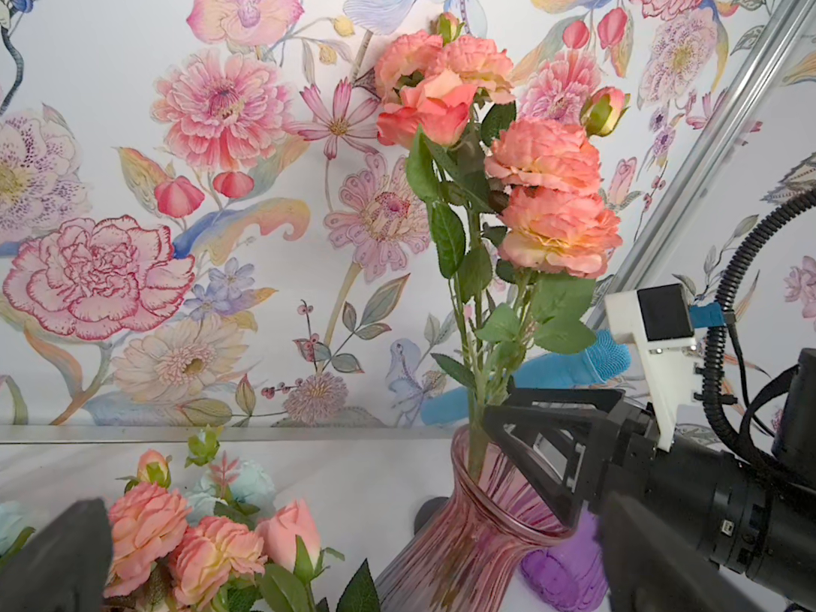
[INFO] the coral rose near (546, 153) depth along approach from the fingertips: 24 centimetres
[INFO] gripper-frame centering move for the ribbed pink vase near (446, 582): 7 centimetres right / 29 centimetres down
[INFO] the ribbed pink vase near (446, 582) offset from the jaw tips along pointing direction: 16 centimetres
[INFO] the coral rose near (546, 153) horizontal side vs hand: Right
